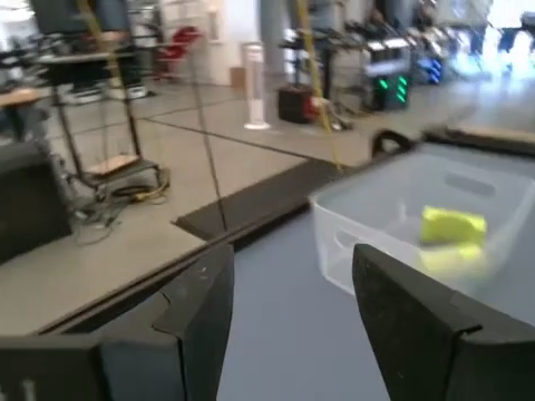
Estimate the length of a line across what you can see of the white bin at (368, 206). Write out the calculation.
Physical size ~ 19.7 cm
Edge pixels: (314, 223), (523, 223)
Size in the image = 523 - 314 = 209 px
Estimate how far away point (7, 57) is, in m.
2.287
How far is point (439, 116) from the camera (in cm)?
419.4
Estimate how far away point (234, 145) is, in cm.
376.1
